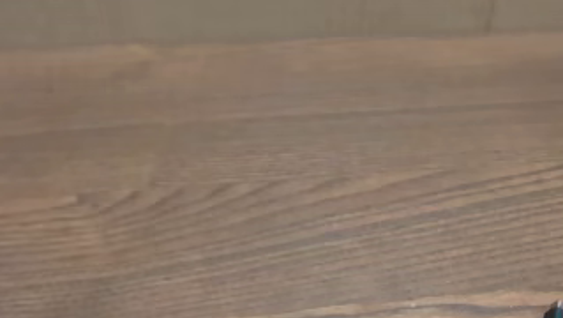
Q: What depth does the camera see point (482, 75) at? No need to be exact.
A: Seen from the camera, point (482, 75) lies at a depth of 54 centimeters.
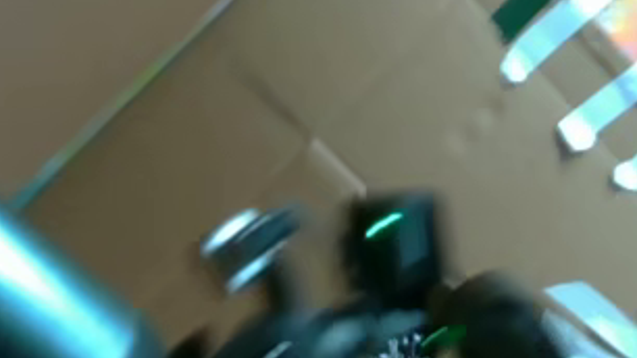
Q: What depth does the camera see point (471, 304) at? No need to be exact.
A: Seen from the camera, point (471, 304) lies at a depth of 44 centimeters.
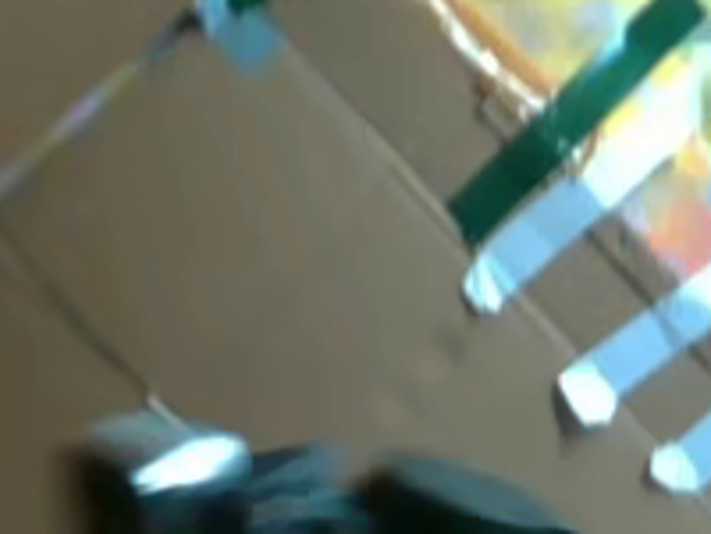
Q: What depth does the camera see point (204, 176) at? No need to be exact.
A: Seen from the camera, point (204, 176) lies at a depth of 102 centimeters.
